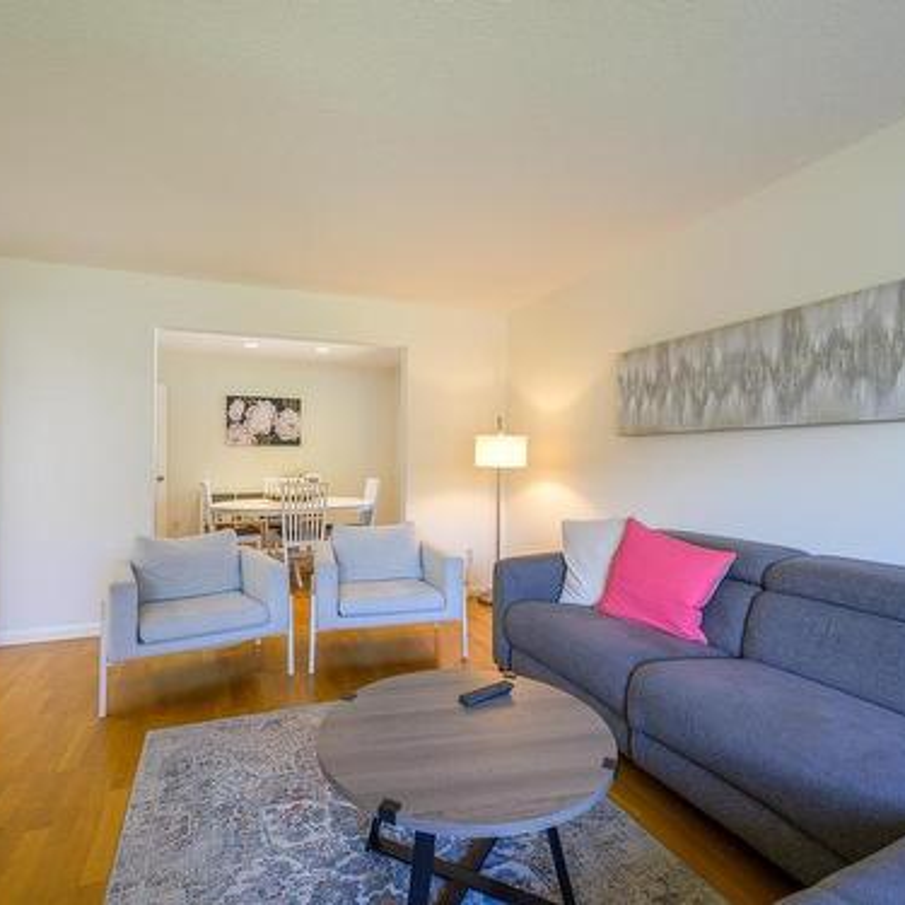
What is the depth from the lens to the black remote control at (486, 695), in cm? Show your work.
Opposite edges: (459, 703), (513, 684)
True size across the line of sight ≈ 17.6 cm
Apparent size = √((513 - 459)² + (703 - 684)²) = 57 px
Focal length ≈ 560 px
Distance from the camera = focal length × true size / apparent size = 560 × 17.6 / 57 = 172.9 cm
